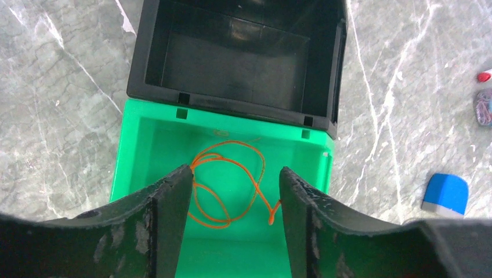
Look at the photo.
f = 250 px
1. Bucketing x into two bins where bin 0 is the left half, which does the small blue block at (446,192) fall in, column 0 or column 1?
column 1
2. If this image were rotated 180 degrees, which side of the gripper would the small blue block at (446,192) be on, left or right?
left
